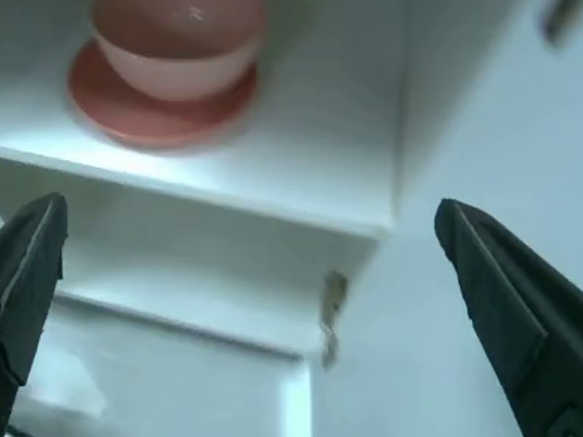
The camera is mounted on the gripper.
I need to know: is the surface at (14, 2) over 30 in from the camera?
No.
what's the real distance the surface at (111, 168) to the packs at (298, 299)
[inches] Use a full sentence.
I can't see the packs here.
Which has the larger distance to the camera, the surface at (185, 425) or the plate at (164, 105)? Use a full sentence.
Comparing the surface at (185, 425) with the plate at (164, 105), the object at greater depth is the surface at (185, 425).
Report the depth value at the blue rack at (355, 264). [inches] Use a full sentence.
No blue rack in view, so I can't say.
